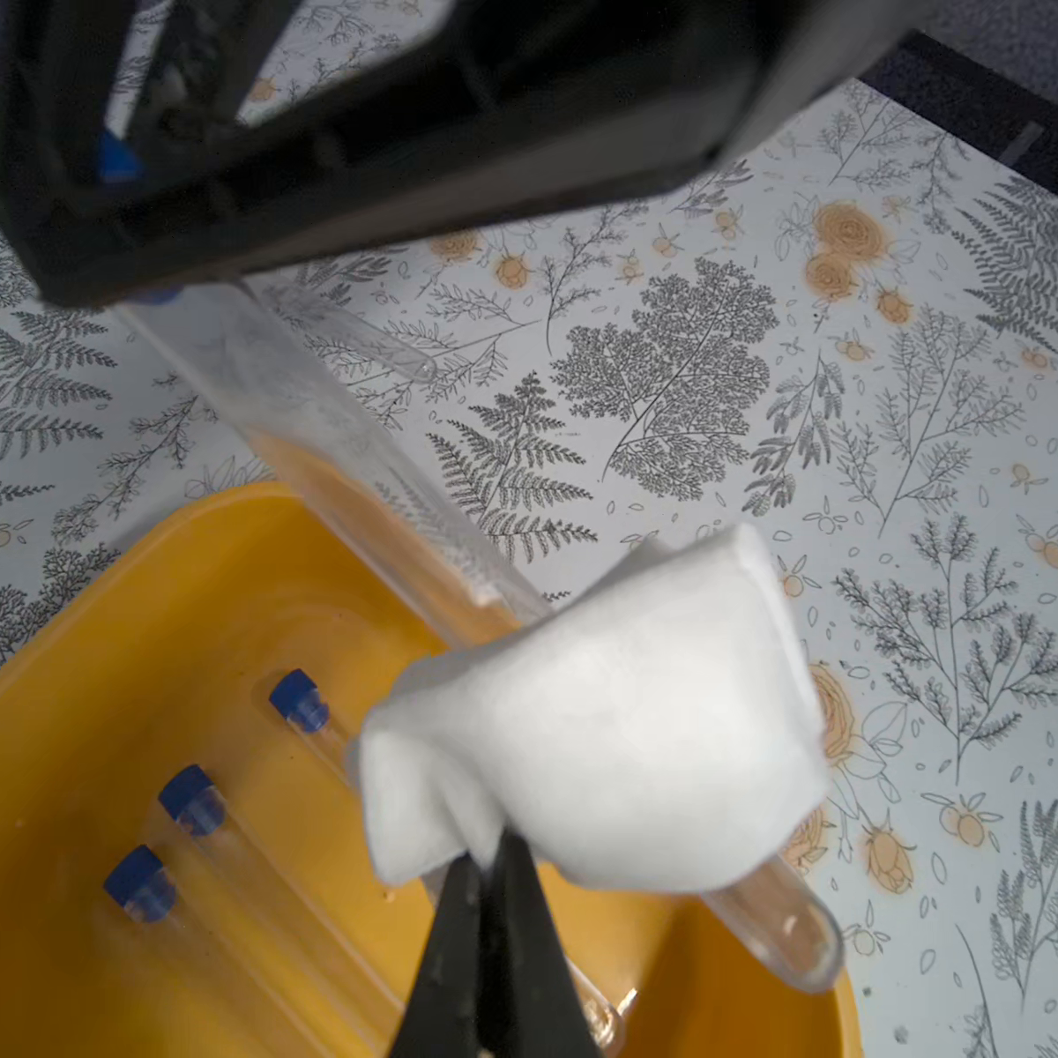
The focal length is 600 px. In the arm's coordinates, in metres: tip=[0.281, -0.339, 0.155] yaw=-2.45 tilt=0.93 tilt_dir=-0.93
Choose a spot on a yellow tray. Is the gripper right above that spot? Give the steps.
Yellow tray: at (0, 960)
Where the gripper would land: (455, 850)
Error right in the picture ≈ -0.128 m
Error up in the picture ≈ -0.024 m
Picture right, in the arm's axes = (cos(yaw), sin(yaw)) = (cos(-2.45), sin(-2.45)) = (-0.770, -0.638)
Picture up, in the arm's axes = (-sin(yaw), cos(yaw)) = (0.638, -0.770)
Move = error right · picture right + error up · picture up = -0.128 · (-0.770, -0.638) + (-0.024) · (0.638, -0.770) = (0.083, 0.100) m
New position = tip + move = (0.281, -0.339) + (0.083, 0.100) = (0.364, -0.239) m
Distance to move = √(0.083² + 0.100²) = 0.130 m
Lined up (within 0.02 m)? 0.130 ≥ 0.02, so no
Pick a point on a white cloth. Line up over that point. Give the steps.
White cloth: at (699, 740)
Where the gripper would land: (455, 850)
Error right in the picture ≈ 0.026 m
Error up in the picture ≈ 0.014 m
Picture right, in the arm's axes = (cos(yaw), sin(yaw)) = (cos(-2.45), sin(-2.45)) = (-0.770, -0.638)
Picture up, in the arm's axes = (-sin(yaw), cos(yaw)) = (0.638, -0.770)
Move = error right · picture right + error up · picture up = 0.026 · (-0.770, -0.638) + 0.014 · (0.638, -0.770) = (-0.011, -0.027) m
New position = tip + move = (0.281, -0.339) + (-0.011, -0.027) = (0.270, -0.366) m
Distance to move = √((-0.011)² + (-0.027)²) = 0.029 m
Lined up before the move (within 0.02 m)? 0.029 ≥ 0.02, so no
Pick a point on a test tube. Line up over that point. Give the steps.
Test tube: at (141, 887)
Where the gripper would land: (455, 850)
Error right in the picture ≈ -0.103 m
Error up in the picture ≈ -0.010 m
Picture right, in the arm's axes = (cos(yaw), sin(yaw)) = (cos(-2.45), sin(-2.45)) = (-0.770, -0.638)
Picture up, in the arm's axes = (-sin(yaw), cos(yaw)) = (0.638, -0.770)
Move = error right · picture right + error up · picture up = -0.103 · (-0.770, -0.638) + (-0.010) · (0.638, -0.770) = (0.073, 0.073) m
New position = tip + move = (0.281, -0.339) + (0.073, 0.073) = (0.354, -0.266) m
Distance to move = √(0.073² + 0.073²) = 0.103 m
Lined up before the move (within 0.02 m)? 0.103 ≥ 0.02, so no
